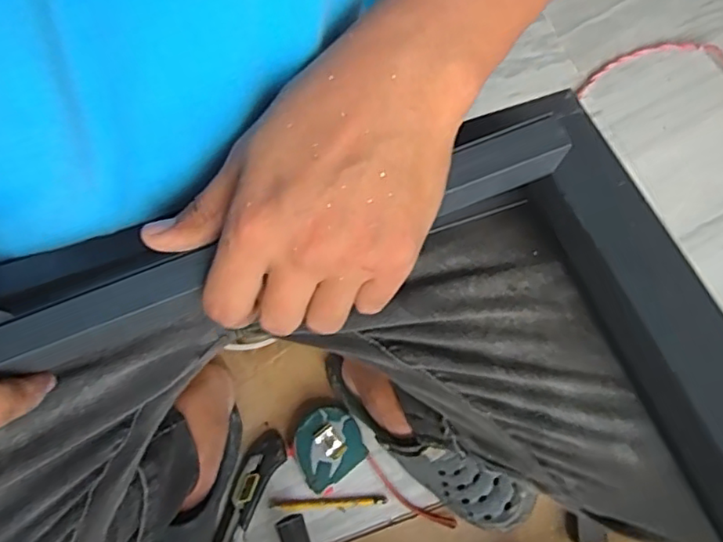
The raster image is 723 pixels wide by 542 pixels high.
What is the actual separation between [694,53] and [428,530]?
0.762m

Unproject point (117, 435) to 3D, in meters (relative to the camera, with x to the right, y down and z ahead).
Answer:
(-0.152, 0.102, 0.379)

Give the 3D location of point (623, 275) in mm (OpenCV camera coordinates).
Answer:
(116, 2, 270)

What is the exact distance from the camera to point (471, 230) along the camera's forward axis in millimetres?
352

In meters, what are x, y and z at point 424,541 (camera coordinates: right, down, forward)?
(0.071, 0.304, 0.684)

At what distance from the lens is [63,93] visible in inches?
8.98

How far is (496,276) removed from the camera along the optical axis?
1.115ft

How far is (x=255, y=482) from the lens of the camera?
0.680m

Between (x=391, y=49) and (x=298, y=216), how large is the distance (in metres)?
0.072

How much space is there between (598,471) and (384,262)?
17.1cm

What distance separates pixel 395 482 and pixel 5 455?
0.458 m

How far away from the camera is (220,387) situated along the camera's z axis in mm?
651

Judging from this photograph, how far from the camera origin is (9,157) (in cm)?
25.8

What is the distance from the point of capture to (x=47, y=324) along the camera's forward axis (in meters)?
0.281

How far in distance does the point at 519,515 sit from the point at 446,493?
0.079 meters

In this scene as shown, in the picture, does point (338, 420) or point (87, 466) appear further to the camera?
point (338, 420)

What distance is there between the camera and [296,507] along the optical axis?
2.242 feet

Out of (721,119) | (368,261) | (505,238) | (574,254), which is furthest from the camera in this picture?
(721,119)

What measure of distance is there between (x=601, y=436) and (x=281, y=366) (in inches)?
18.51

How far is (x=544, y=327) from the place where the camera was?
1.071 ft

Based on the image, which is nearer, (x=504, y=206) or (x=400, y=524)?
(x=504, y=206)

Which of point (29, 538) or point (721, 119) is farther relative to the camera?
point (721, 119)

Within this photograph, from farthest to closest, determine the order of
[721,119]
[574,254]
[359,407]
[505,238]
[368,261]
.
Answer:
[721,119] → [359,407] → [505,238] → [574,254] → [368,261]
